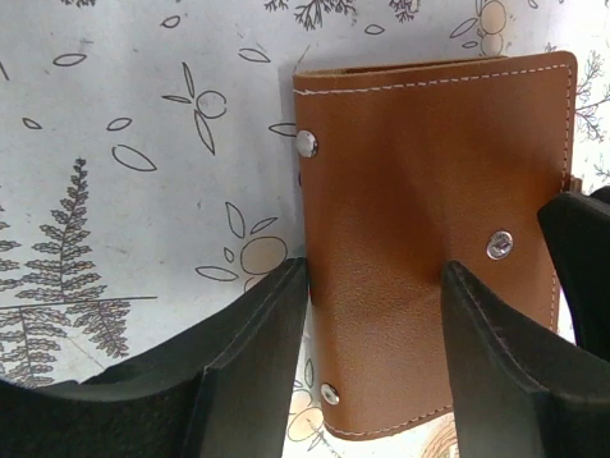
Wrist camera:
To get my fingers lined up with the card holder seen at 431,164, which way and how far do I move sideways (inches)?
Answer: Right 0.6 inches
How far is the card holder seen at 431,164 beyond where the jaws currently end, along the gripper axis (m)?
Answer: 0.017 metres
